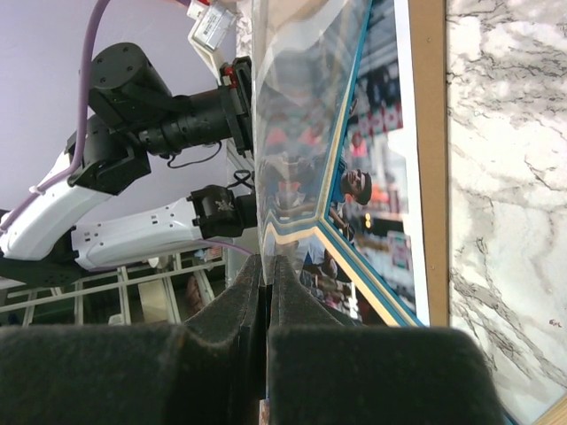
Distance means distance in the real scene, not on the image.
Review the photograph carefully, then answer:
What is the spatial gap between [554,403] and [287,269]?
0.830 feet

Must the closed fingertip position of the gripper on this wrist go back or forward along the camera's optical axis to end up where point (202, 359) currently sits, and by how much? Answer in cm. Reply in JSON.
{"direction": "back", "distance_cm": 10.7}

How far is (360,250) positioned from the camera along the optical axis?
418 millimetres

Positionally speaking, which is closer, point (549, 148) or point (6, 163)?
point (549, 148)

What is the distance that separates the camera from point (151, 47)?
27.22 inches

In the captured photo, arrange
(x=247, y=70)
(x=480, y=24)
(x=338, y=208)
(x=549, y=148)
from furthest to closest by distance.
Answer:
(x=338, y=208)
(x=247, y=70)
(x=480, y=24)
(x=549, y=148)

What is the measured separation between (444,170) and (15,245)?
51.5cm

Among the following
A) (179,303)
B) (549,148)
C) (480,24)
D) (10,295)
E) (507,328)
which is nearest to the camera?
(549,148)

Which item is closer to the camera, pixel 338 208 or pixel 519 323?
pixel 519 323

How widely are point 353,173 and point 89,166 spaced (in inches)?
11.78

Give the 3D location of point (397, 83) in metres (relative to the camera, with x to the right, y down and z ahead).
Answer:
(0.103, -0.120, 0.319)

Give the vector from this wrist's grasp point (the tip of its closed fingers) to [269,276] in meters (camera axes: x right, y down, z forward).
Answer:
(0.001, 0.000, -0.038)

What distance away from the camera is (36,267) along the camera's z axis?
487 millimetres

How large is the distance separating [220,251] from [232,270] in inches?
72.36

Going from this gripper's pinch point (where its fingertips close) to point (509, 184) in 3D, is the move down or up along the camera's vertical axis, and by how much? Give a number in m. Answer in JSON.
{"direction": "up", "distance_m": 0.041}

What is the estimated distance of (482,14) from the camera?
241 mm

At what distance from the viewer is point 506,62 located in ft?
0.763

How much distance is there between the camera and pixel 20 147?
68.7 cm

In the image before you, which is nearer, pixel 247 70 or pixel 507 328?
pixel 507 328

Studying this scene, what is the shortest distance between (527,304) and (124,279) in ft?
9.010

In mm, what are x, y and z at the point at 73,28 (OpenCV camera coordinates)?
(-387, -338, 625)

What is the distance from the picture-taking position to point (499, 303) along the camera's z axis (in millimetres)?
268

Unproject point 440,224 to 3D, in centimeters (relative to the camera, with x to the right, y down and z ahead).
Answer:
(13.4, 0.9, 30.1)

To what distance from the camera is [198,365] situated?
0.040 meters

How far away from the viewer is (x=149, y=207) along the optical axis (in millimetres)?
875

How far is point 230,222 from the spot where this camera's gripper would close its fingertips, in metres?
0.449

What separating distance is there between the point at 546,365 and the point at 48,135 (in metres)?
0.849
